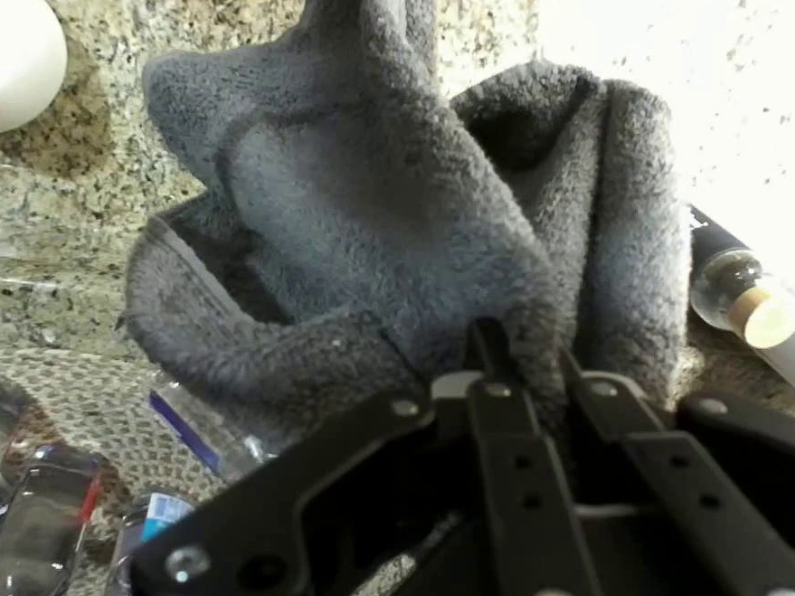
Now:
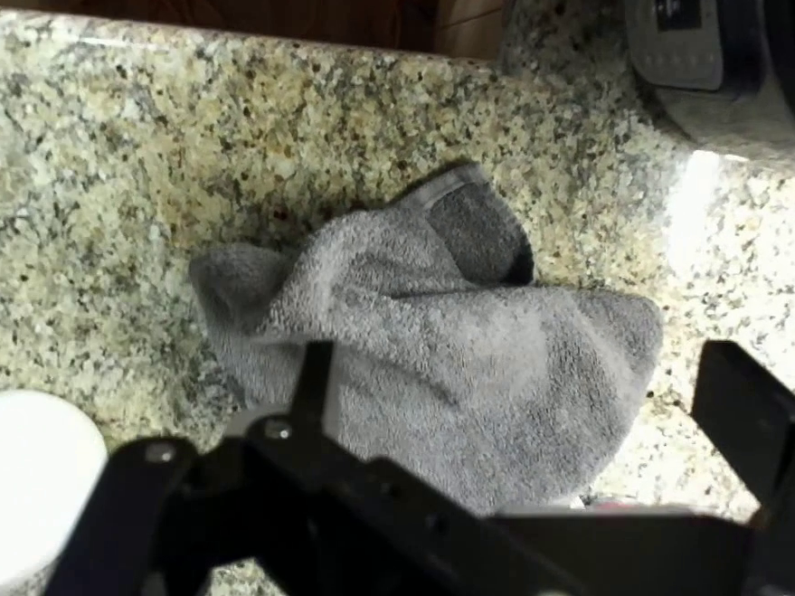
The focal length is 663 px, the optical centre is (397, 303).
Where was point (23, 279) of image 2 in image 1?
out of view
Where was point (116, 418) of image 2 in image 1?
[75, 19]
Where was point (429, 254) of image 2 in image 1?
out of view
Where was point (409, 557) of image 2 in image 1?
on the gripper
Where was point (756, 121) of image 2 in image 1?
out of view
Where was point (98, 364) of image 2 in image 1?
out of view
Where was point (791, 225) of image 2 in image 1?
out of view
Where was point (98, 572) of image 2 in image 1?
on the gripper
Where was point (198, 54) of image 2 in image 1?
out of view
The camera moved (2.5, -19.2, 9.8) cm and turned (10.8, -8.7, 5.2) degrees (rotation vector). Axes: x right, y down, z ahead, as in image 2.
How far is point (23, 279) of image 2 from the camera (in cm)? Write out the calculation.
In image 1: out of view, so can't triangulate
Estimated depth ≈ 46.9 cm
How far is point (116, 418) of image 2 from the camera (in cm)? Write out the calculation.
In image 1: (75, 19)
Lens distortion: small
Without the rotation = (75, 19) rotated by (-10.8, 8.7, -5.2) degrees = (189, 191)
Parallax in y = 191 − 418 = -227 px
Pixels from centre = 191 − 303 = -112 px
Depth = (focal length × move down − pixels from centre × move ahead) / parallax = (663 × (-19.2) − (-112) × 9.8) / (-227) = (-12729.6 − (-1097.6)) / (-227) = -11632 / (-227) = 51.2 cm
